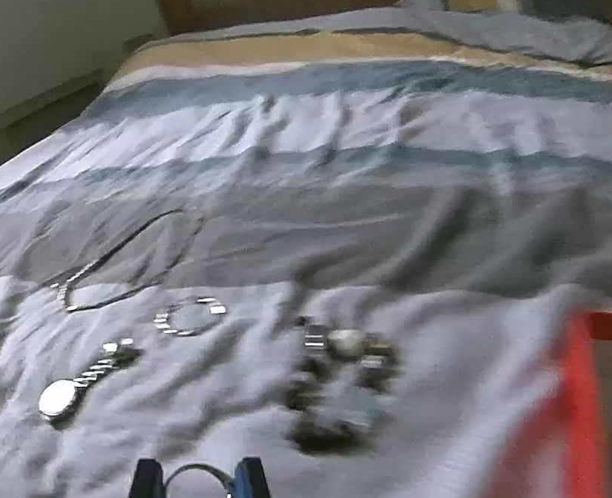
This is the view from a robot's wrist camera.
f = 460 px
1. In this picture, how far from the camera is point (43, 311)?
It's roughly 30.6 centimetres from the lens.
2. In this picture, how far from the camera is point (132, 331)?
It's roughly 26.6 centimetres from the lens.
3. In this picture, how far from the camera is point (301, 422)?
It's roughly 19.2 centimetres from the lens.
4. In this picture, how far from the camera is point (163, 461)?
It's roughly 17.8 centimetres from the lens.
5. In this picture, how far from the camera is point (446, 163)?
It's roughly 43.9 centimetres from the lens.
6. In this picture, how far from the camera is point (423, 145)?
It's roughly 48.9 centimetres from the lens.
